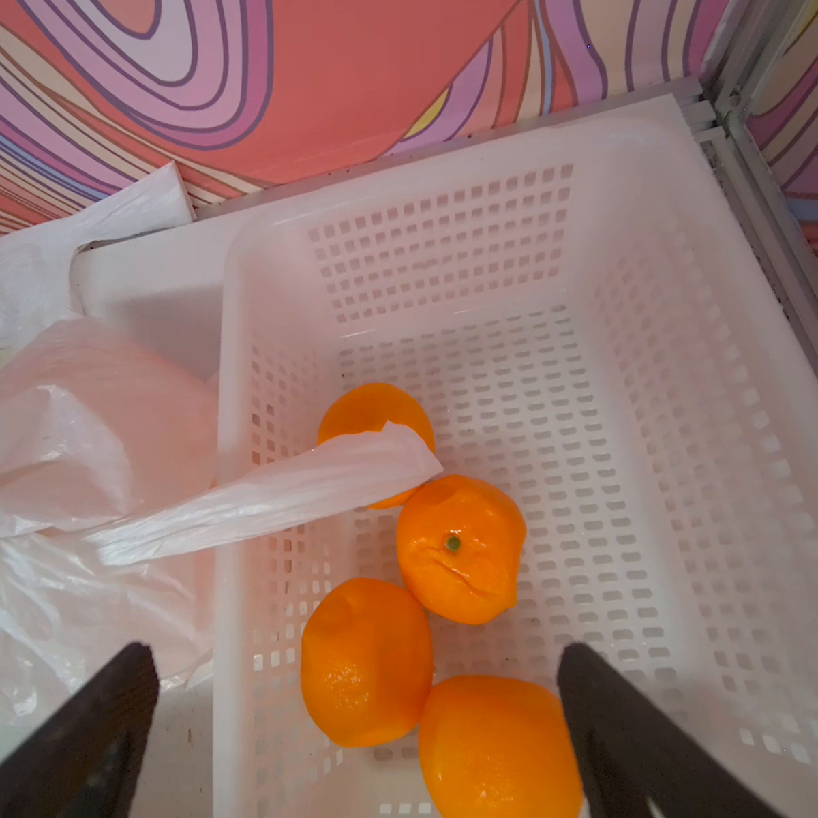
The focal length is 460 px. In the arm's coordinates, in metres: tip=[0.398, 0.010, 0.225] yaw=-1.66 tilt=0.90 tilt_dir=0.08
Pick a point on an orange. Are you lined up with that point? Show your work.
Orange: pixel (365, 654)
Spot straight below the gripper: (417, 644)
Error right in the image ≈ -0.024 m
Error up in the image ≈ -0.004 m
Image right, in the arm's axes = (cos(yaw), sin(yaw)) = (cos(-1.66), sin(-1.66)) = (-0.089, -0.996)
Image up, in the arm's axes = (-sin(yaw), cos(yaw)) = (0.996, -0.089)
Move = error right × image right + error up × image up = -0.024 × (-0.089, -0.996) + (-0.004) × (0.996, -0.089) = (-0.002, 0.024) m
Goal = tip + move = (0.398, 0.010) + (-0.002, 0.024) = (0.396, 0.034) m
Distance to move = √((-0.002)² + 0.024²) = 0.024 m
Lined up (within 0.02 m)? 0.024 ≥ 0.02, so no
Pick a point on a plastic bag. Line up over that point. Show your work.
Plastic bag: pixel (24, 577)
Spot straight below the gripper: (417, 644)
Error right in the image ≈ -0.152 m
Error up in the image ≈ 0.024 m
Image right, in the arm's axes = (cos(yaw), sin(yaw)) = (cos(-1.66), sin(-1.66)) = (-0.089, -0.996)
Image up, in the arm's axes = (-sin(yaw), cos(yaw)) = (0.996, -0.089)
Move = error right × image right + error up × image up = -0.152 × (-0.089, -0.996) + 0.024 × (0.996, -0.089) = (0.037, 0.149) m
Goal = tip + move = (0.398, 0.010) + (0.037, 0.149) = (0.435, 0.159) m
Distance to move = √(0.037² + 0.149²) = 0.154 m
Already lined up (within 0.02 m)? 0.154 ≥ 0.02, so no
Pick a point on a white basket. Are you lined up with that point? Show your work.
White basket: pixel (533, 277)
Spot straight below the gripper: (417, 644)
Error right in the image ≈ 0.092 m
Error up in the image ≈ 0.226 m
Image right, in the arm's axes = (cos(yaw), sin(yaw)) = (cos(-1.66), sin(-1.66)) = (-0.089, -0.996)
Image up, in the arm's axes = (-sin(yaw), cos(yaw)) = (0.996, -0.089)
Move = error right × image right + error up × image up = 0.092 × (-0.089, -0.996) + 0.226 × (0.996, -0.089) = (0.217, -0.112) m
Goal = tip + move = (0.398, 0.010) + (0.217, -0.112) = (0.615, -0.102) m
Distance to move = √(0.217² + (-0.112)²) = 0.244 m
Lined up (within 0.02 m)? 0.244 ≥ 0.02, so no
